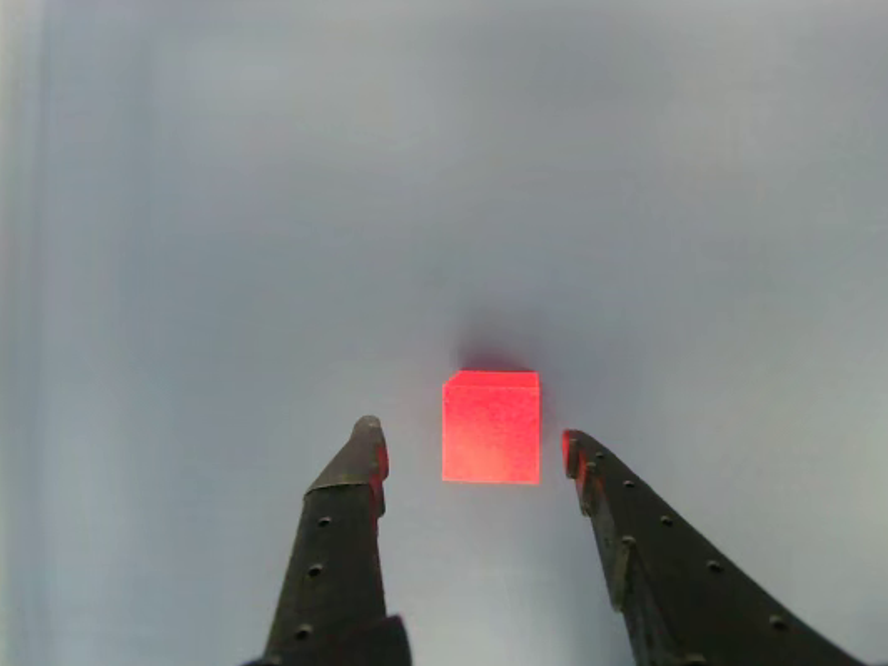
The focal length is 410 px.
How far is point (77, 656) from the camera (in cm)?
18.4
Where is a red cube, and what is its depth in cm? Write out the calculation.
Pixel: (491, 428)
Opposite edges: (443, 427), (538, 427)
Span in pixels = 538 - 443 = 95 px
Actual span: about 3.1 cm
Depth = focal length * actual span / span in pixels = 410 * 3.1 / 95 = 13.4 cm
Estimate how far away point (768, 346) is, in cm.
17.2
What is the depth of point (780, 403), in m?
0.173
